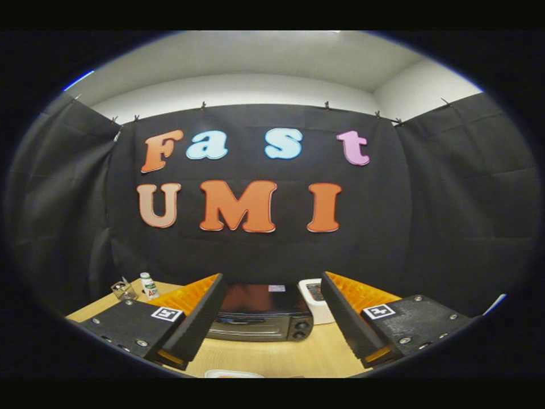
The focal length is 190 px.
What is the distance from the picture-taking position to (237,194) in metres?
0.916

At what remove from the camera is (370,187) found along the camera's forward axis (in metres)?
0.948

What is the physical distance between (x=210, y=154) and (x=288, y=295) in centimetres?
85.4

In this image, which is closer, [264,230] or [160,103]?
[264,230]

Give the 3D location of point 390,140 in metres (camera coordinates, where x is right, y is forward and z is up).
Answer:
(0.768, 0.969, 0.495)

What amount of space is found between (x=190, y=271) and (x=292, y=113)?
1182 mm

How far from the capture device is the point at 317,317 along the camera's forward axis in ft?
1.550

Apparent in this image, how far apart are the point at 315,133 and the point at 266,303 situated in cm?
97.1

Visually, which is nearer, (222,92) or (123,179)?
(123,179)

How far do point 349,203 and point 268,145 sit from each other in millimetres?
562

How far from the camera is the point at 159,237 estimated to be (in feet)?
2.926

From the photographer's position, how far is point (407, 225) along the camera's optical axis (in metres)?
0.922

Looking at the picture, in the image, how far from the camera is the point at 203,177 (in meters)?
0.927

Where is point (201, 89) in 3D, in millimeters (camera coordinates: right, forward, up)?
(-900, 1802, 1701)

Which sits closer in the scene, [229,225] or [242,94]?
[229,225]

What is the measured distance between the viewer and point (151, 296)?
0.509m

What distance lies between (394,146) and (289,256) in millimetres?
1017

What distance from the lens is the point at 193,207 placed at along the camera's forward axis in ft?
2.993

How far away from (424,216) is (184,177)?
141.4 centimetres

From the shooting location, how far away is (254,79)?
6.272ft

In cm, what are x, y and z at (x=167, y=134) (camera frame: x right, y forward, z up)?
(-64.9, 94.7, 50.4)
